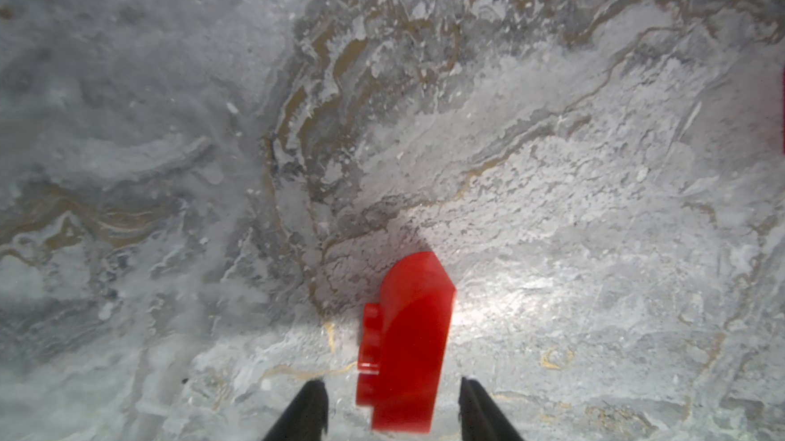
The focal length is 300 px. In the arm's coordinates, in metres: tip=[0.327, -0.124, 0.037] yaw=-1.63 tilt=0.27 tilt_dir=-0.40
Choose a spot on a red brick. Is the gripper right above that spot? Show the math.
Red brick: pixel (408, 336)
Spot straight below the gripper: (394, 398)
Error right in the picture ~ 0.003 m
Error up in the picture ~ 0.023 m
Picture right, in the arm's axes = (cos(yaw), sin(yaw)) = (cos(-1.63), sin(-1.63)) = (-0.059, -0.998)
Picture up, in the arm's axes = (-sin(yaw), cos(yaw)) = (0.998, -0.059)
Move = error right * picture right + error up * picture up = 0.003 * (-0.059, -0.998) + 0.023 * (0.998, -0.059) = (0.023, -0.004) m
Goal = tip + move = (0.327, -0.124) + (0.023, -0.004) = (0.350, -0.128) m
Length of the move = sqrt(0.023**2 + (-0.004)**2) = 0.023 m
Lined up (within 0.02 m)? 0.023 >= 0.02, so no
